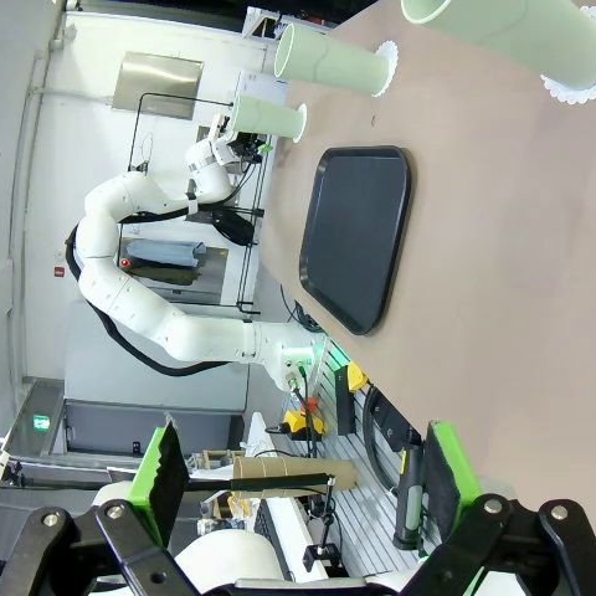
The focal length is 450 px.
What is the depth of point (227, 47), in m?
3.899
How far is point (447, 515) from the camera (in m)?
0.106
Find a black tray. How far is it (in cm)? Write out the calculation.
Position in the image: (361, 183)
Edge pixels: (336, 317), (370, 147)
Span in the image = √((370 - 336)² + (317 - 147)²) = 173 px
Actual span ≈ 26.5 cm
Depth = focal length × actual span / span in the image = 450 × 26.5 / 173 = 68.9 cm
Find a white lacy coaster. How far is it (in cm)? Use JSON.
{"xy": [569, 96], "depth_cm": 30.0}
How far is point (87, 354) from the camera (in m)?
4.344
